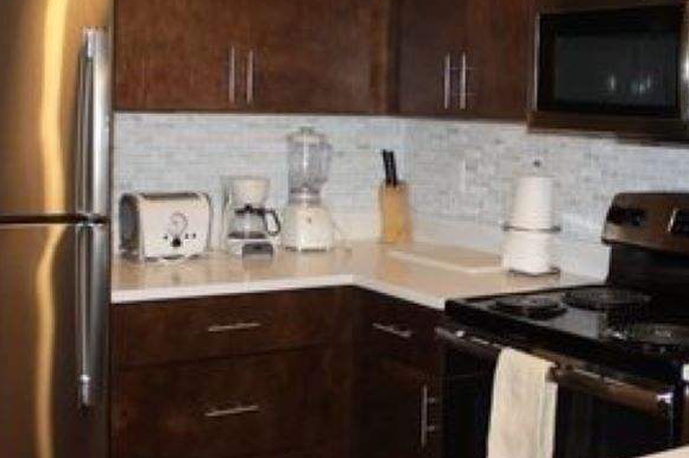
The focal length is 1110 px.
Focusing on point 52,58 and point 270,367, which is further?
point 270,367

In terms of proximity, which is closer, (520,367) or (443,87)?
(520,367)

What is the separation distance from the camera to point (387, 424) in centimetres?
312

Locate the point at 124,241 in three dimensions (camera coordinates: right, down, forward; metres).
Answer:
(-0.67, 0.04, 3.36)

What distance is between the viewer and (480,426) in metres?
2.77

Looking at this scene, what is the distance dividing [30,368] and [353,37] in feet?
4.97

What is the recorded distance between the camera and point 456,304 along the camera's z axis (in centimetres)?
278

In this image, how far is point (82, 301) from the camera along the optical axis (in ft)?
8.75

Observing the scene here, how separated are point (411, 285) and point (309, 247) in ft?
2.15

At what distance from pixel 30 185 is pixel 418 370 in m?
1.12

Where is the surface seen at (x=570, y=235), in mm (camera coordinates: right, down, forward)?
(675, 18, 3329)

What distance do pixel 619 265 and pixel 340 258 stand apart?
2.91ft

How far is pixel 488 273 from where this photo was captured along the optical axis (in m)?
3.21

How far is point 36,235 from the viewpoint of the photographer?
2593mm

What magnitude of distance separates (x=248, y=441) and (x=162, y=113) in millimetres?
1068

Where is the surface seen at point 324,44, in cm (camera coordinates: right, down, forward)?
(-6, -58, 347)

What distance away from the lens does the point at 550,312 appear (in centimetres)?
268

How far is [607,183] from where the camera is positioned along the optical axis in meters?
3.21

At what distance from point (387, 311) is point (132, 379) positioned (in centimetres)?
72

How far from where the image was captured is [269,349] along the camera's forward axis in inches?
122
